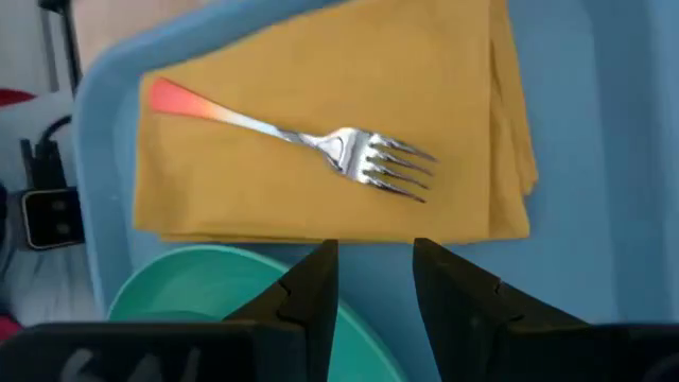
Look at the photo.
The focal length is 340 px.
**How much does the wrist need to advance for the fingertips to be even with the orange-yellow napkin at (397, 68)? Give it in millimetres. A rough figure will do. Digits only.**
68

**pointing line of jaws within 30 mm of the orange-yellow napkin**
no

